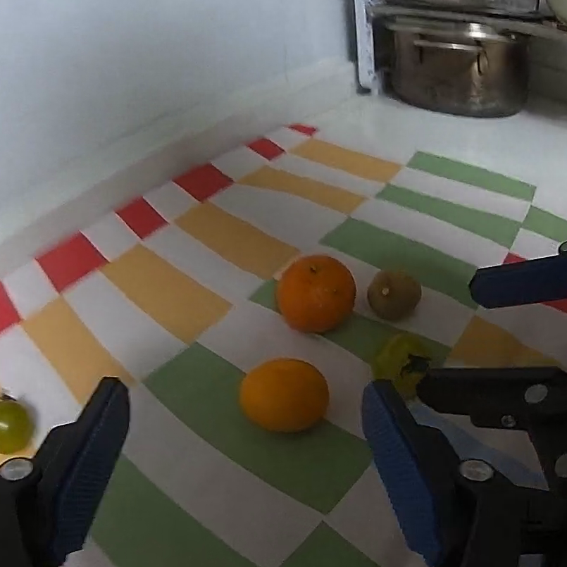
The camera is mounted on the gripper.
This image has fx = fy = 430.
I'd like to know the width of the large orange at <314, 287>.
Approx. 4.1 centimeters.
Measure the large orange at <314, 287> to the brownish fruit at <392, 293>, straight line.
Approx. 4.1 centimeters.
